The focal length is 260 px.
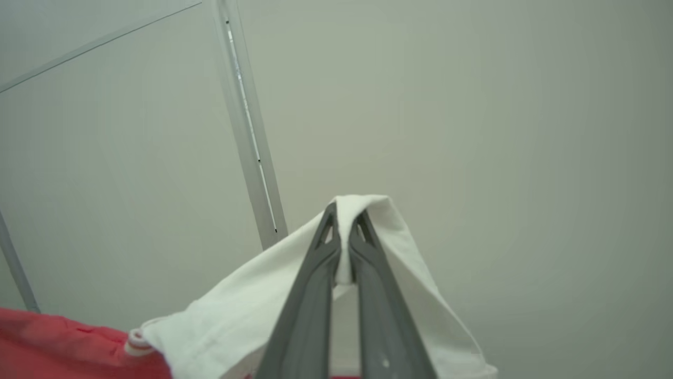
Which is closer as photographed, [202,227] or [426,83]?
[426,83]

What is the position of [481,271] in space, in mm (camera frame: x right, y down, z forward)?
(277, 156, 491)

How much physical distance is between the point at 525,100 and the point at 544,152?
95mm

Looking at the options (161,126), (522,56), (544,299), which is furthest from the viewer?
(161,126)

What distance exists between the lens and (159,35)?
51.3cm

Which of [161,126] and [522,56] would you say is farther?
[161,126]

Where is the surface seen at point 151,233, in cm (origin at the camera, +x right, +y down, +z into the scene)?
(-44.1, 10.4, 60.9)

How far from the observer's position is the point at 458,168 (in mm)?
469

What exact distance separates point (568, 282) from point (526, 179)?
21.1 centimetres

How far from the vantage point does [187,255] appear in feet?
1.973

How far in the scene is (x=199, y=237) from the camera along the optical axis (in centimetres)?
59.1

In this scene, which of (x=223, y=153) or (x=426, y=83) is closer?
(x=426, y=83)

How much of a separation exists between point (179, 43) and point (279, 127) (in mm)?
271

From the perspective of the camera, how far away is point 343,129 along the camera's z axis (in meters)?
0.487

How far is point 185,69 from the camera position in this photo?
52.1 centimetres

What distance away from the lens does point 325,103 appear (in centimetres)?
48.4

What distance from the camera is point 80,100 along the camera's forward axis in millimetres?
563

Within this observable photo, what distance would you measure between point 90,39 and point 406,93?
2.241ft

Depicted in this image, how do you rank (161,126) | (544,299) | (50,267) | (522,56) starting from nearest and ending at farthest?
(522,56) → (544,299) → (161,126) → (50,267)

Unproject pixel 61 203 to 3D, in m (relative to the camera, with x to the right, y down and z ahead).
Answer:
(-0.697, 0.033, 0.626)

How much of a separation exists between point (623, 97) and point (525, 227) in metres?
0.260

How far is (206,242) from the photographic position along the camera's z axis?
0.591 m

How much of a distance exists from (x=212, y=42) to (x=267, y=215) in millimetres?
365
